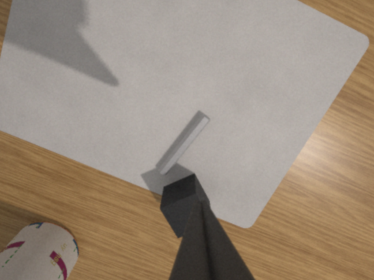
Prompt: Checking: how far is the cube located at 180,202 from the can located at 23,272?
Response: 0.137 m.

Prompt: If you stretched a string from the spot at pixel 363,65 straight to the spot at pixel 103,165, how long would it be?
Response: 0.241 m.

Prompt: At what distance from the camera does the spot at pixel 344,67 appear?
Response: 0.189 m.

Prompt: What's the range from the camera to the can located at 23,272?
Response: 0.193 m.

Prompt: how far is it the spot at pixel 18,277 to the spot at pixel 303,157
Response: 0.257 m.

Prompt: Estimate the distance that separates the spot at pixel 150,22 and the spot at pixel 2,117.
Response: 0.157 m.

